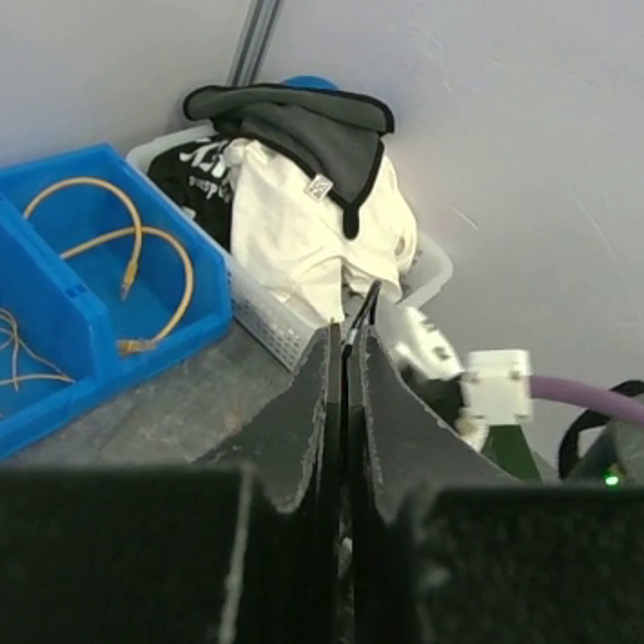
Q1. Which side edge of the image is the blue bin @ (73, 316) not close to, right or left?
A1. right

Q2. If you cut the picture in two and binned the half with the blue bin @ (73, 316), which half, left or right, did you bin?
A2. left

